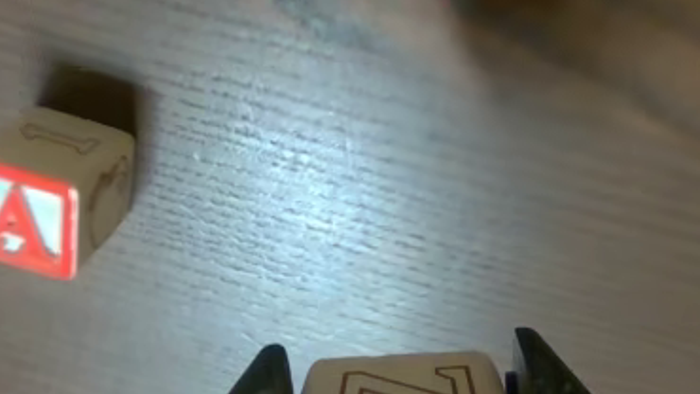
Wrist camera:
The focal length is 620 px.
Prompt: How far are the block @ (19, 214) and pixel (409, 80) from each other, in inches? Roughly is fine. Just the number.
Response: 4

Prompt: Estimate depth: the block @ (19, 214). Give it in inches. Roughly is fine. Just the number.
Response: 6

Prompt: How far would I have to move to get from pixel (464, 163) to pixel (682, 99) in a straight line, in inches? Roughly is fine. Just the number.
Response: 2

